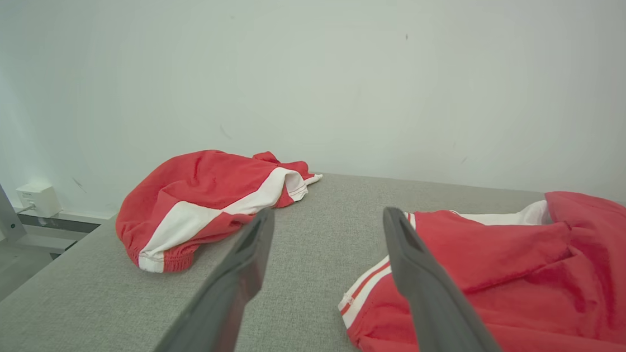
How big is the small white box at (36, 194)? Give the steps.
True span ≈ 10.5 cm
Edges: (32, 182), (45, 216)
Apparent span = √((45 - 32)² + (216 - 182)²) = 36 px
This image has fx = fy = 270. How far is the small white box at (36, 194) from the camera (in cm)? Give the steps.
Distance from the camera = focal length · true span / apparent span = 270 · 10.5 / 36 = 78.8 cm
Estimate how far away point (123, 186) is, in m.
0.745
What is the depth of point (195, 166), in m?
0.372
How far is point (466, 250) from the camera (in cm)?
25.4
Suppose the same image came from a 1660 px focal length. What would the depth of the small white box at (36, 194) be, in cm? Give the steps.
Distance from the camera = focal length · true span / apparent span = 1660 · 10.5 / 36 = 484.2 cm
